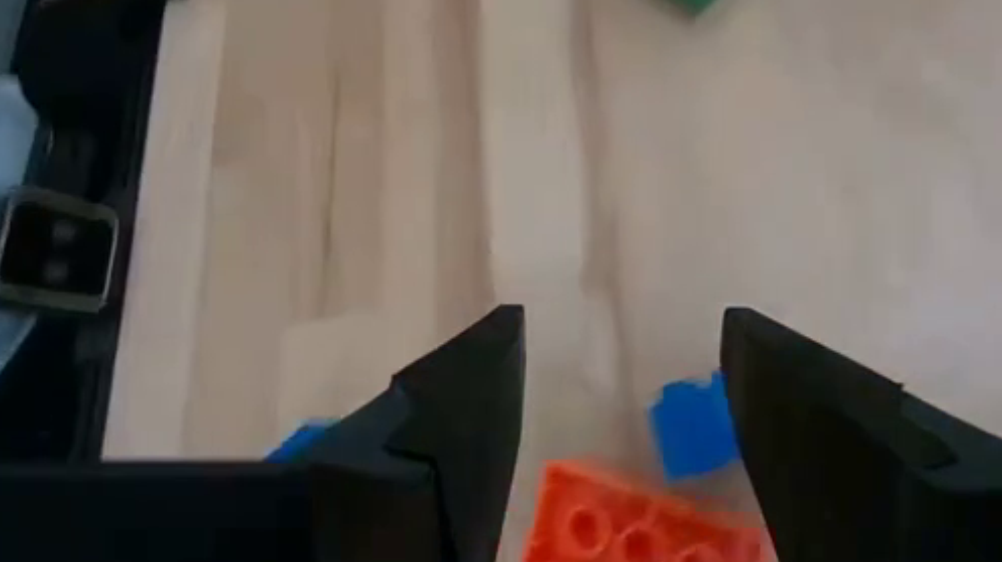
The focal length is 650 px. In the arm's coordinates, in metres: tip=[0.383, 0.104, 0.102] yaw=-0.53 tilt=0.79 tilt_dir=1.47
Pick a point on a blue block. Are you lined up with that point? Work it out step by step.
Blue block: at (688, 426)
Spot straight below the gripper: (733, 384)
Gap right in the image ≈ -0.007 m
Gap up in the image ≈ -0.013 m
Image right, in the arm's axes = (cos(yaw), sin(yaw)) = (cos(-0.53), sin(-0.53)) = (0.863, -0.506)
Image up, in the arm's axes = (-sin(yaw), cos(yaw)) = (0.506, 0.863)
Move = gap right * image right + gap up * image up = -0.007 * (0.863, -0.506) + (-0.013) * (0.506, 0.863) = (-0.013, -0.008) m
Goal = tip + move = (0.383, 0.104) + (-0.013, -0.008) = (0.370, 0.096) m
Distance to move = sqrt((-0.013)^2 + (-0.008)^2) = 0.015 m
Lined up (within 0.02 m)? 0.015 < 0.02, so yes
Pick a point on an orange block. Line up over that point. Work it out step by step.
Orange block: at (632, 522)
Spot straight below the gripper: (733, 384)
Gap right in the image ≈ -0.021 m
Gap up in the image ≈ -0.037 m
Image right, in the arm's axes = (cos(yaw), sin(yaw)) = (cos(-0.53), sin(-0.53)) = (0.863, -0.506)
Image up, in the arm's axes = (-sin(yaw), cos(yaw)) = (0.506, 0.863)
Move = gap right * image right + gap up * image up = -0.021 * (0.863, -0.506) + (-0.037) * (0.506, 0.863) = (-0.037, -0.021) m
Goal = tip + move = (0.383, 0.104) + (-0.037, -0.021) = (0.346, 0.083) m
Distance to move = sqrt((-0.037)^2 + (-0.021)^2) = 0.043 m
Lined up already (within 0.02 m)? 0.043 >= 0.02, so no
